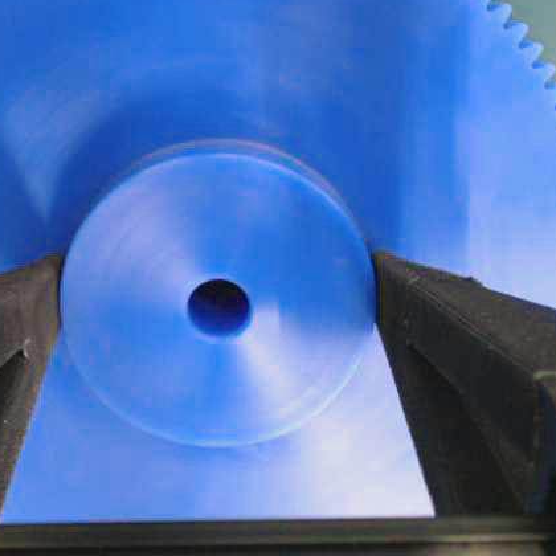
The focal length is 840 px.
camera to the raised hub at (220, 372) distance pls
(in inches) 7 in.
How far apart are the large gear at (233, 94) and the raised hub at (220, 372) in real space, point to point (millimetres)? 54 mm.
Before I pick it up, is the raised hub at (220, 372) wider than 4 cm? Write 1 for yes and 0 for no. 1
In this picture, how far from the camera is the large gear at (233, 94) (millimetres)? 159 mm.
